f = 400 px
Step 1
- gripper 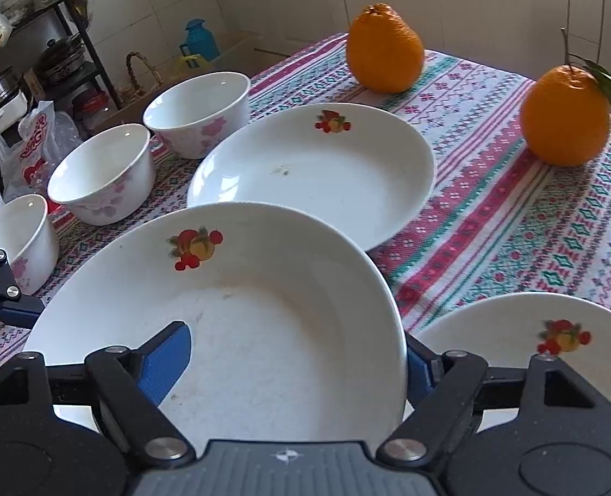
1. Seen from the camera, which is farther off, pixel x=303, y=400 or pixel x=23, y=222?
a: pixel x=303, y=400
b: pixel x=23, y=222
b: pixel x=23, y=222
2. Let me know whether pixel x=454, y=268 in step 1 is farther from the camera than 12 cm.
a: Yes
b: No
a: Yes
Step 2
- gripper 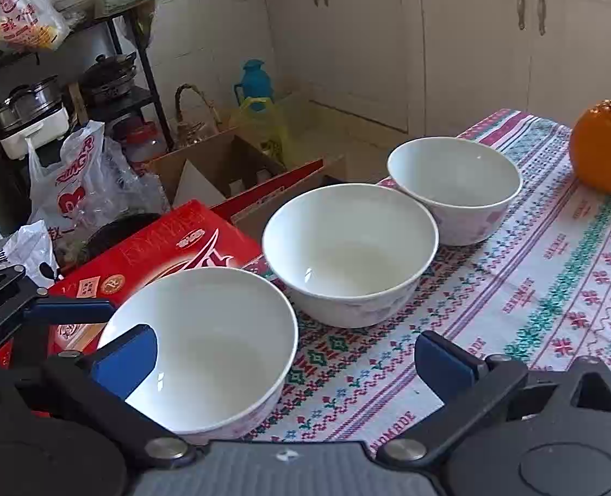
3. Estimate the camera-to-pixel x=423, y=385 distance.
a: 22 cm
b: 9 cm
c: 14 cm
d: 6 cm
a: 22 cm
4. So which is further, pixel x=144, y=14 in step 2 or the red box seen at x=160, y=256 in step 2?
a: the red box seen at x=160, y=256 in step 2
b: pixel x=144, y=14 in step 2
b: pixel x=144, y=14 in step 2
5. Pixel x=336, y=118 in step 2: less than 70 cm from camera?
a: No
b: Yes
a: No
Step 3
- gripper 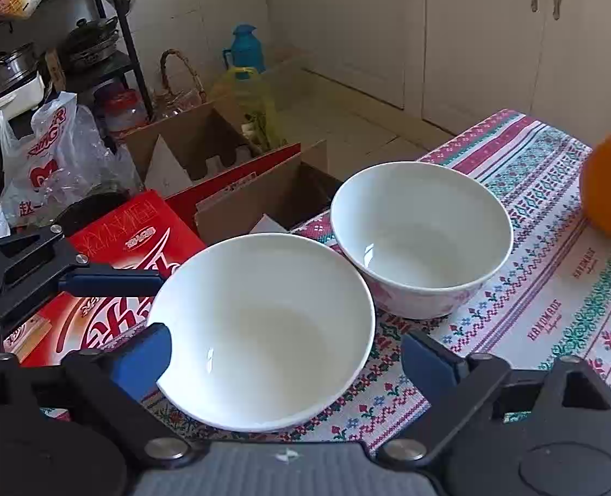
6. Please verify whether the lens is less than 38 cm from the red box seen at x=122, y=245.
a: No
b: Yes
a: No
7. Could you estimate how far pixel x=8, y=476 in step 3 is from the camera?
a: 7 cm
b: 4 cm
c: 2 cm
b: 4 cm
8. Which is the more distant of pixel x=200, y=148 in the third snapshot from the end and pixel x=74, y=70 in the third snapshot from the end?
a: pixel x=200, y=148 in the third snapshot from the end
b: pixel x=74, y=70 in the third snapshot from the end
b: pixel x=74, y=70 in the third snapshot from the end
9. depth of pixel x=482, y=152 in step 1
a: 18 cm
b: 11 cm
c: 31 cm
c: 31 cm
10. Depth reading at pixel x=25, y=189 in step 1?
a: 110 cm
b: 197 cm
a: 110 cm
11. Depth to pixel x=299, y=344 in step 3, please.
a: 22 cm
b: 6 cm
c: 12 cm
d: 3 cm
a: 22 cm
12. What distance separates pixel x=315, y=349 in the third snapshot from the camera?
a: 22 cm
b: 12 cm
a: 22 cm
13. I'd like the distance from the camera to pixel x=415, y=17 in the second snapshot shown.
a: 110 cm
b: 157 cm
a: 110 cm
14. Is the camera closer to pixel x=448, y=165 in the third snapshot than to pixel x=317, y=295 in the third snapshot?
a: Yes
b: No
b: No
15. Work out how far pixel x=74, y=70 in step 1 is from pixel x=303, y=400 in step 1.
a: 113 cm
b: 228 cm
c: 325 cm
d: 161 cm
d: 161 cm
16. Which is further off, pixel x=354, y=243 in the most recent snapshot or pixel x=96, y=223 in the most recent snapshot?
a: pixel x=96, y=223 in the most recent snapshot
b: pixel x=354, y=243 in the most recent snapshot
a: pixel x=96, y=223 in the most recent snapshot
